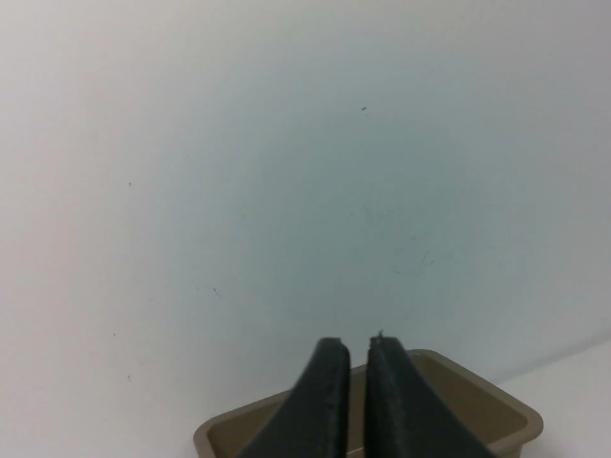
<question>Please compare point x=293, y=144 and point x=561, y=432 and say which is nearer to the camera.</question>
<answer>Pretty sure it's point x=293, y=144.</answer>
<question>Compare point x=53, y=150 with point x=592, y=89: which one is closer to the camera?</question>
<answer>Point x=53, y=150, it seems.</answer>
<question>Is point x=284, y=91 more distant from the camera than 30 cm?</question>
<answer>Yes.</answer>
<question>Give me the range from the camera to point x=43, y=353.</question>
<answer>It's about 53.3 cm away.</answer>
